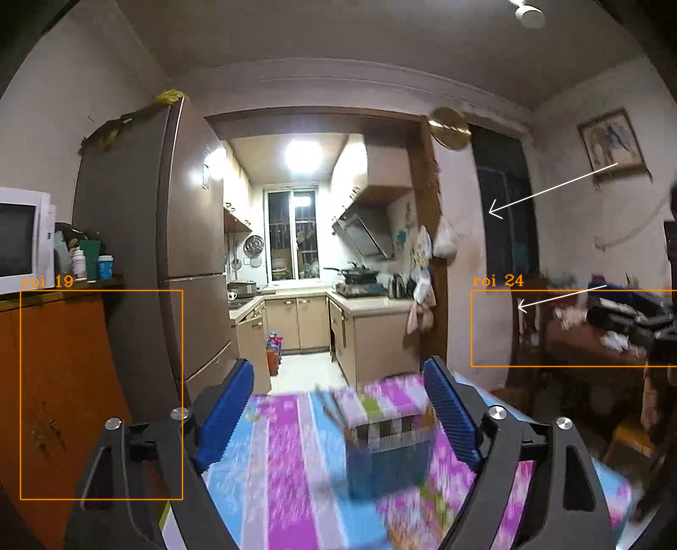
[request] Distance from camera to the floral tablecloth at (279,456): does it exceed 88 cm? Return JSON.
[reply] {"result": false}
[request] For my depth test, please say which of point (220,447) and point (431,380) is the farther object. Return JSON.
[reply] {"result": "point (431,380)"}
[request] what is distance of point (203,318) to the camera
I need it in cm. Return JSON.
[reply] {"result_cm": 96.4}
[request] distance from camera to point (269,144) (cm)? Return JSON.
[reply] {"result_cm": 225.2}
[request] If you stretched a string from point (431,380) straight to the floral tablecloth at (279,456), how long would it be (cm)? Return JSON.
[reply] {"result_cm": 48.9}
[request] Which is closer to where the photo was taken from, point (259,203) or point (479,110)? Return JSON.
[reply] {"result": "point (479,110)"}
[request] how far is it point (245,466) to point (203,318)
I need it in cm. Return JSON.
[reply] {"result_cm": 69.8}
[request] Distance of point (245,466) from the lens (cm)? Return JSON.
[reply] {"result_cm": 41.4}
